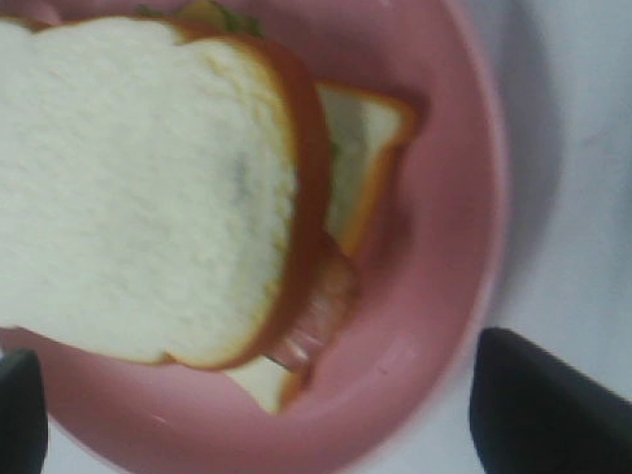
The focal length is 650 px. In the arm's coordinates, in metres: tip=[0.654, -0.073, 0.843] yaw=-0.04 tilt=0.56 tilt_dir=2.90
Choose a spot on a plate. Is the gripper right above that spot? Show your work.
Plate: pixel (358, 1)
Where the gripper would land: (404, 250)
Error right in the picture ≈ -0.020 m
Error up in the picture ≈ 0.073 m
Picture right, in the arm's axes = (cos(yaw), sin(yaw)) = (cos(-0.04), sin(-0.04)) = (0.999, -0.040)
Picture up, in the arm's axes = (-sin(yaw), cos(yaw)) = (0.040, 0.999)
Move = error right · picture right + error up · picture up = -0.020 · (0.999, -0.040) + 0.073 · (0.040, 0.999) = (-0.017, 0.074) m
New position = tip + move = (0.654, -0.073) + (-0.017, 0.074) = (0.637, 0.001) m
Distance to move = √((-0.017)² + 0.074²) = 0.076 m
Lined up (within 0.02 m)? 0.076 ≥ 0.02, so no
